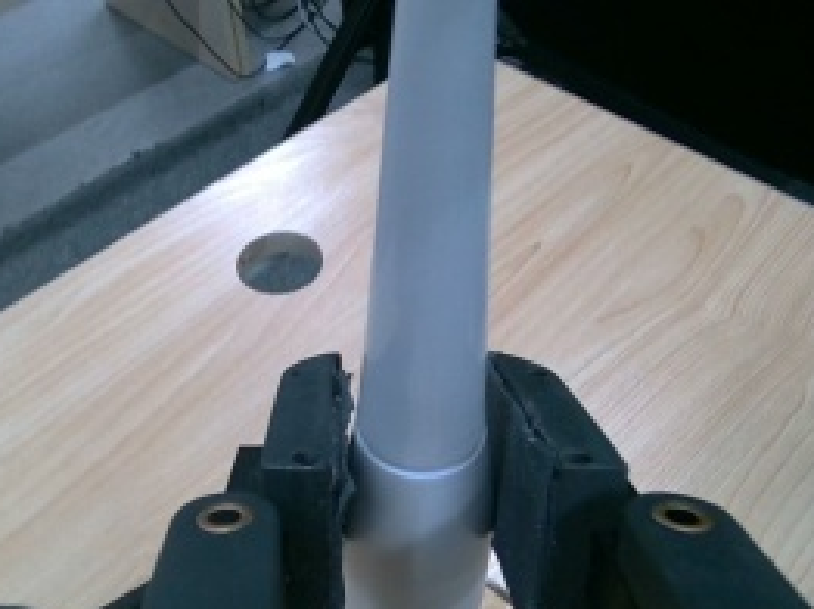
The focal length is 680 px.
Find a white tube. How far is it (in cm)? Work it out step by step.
Position in the image: (414, 548)
Edges: (363, 369), (484, 375)
Apparent size = sqrt((484 - 363)^2 + (375 - 369)^2) = 121 px
Actual size: about 1.6 cm
Distance = focal length * actual size / apparent size = 680 * 1.6 / 121 = 9.0 cm
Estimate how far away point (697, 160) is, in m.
0.423
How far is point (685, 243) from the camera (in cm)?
38.2
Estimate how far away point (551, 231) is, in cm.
39.2
